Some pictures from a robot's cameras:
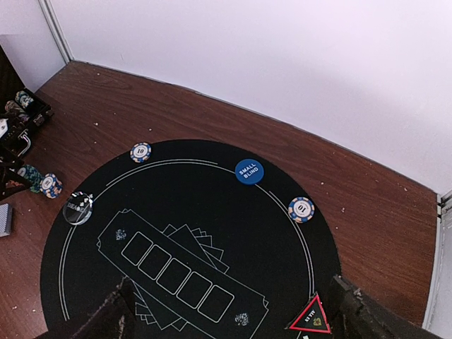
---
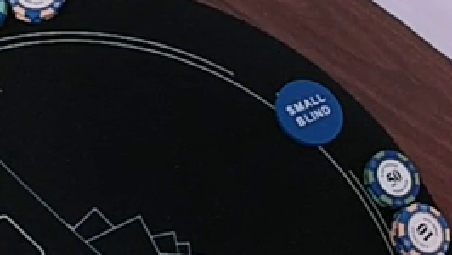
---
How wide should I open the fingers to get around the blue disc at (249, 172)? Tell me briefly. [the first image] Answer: Something like 2.0 inches.
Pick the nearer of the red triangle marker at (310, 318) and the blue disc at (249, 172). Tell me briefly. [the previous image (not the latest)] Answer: The red triangle marker, by the look of it.
